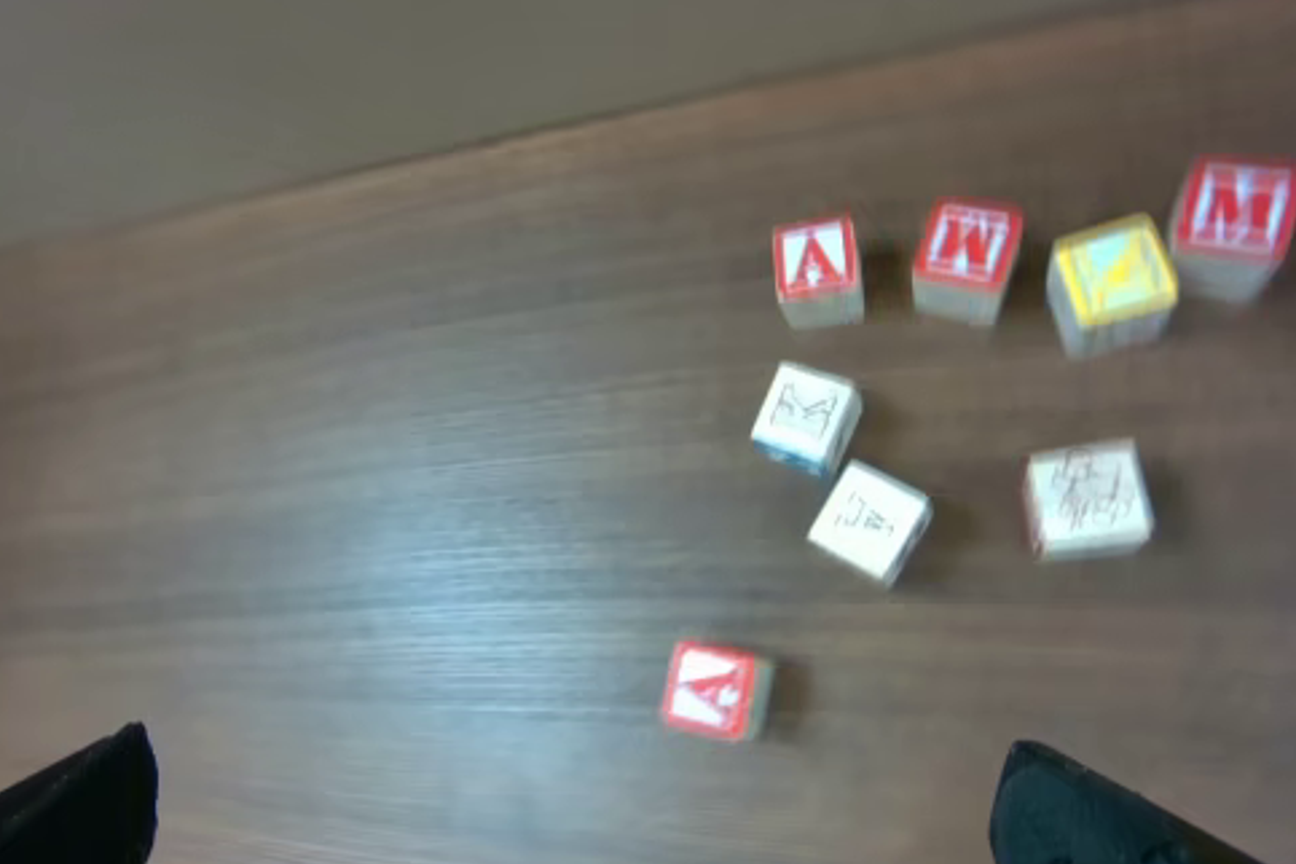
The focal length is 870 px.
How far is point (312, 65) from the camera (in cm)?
40.7
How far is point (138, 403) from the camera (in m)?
0.505
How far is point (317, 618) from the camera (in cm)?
41.9
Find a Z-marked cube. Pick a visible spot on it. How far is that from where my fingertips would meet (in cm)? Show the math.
Where the fingertips would meet: pixel (572, 781), depth ≈ 9.5 cm
Z-marked cube: pixel (1109, 272), depth ≈ 29.2 cm
Ahead = object depth - fingertip depth = 29.2 - 9.5 = 19.7 cm
Right of the fingertips ≈ 18.1 cm
Down from the fingertips ≈ -9.9 cm
Total distance = √(ahead² + right² + down²) = √(19.7² + 18.1² + (-9.9)²) = 28.5 cm
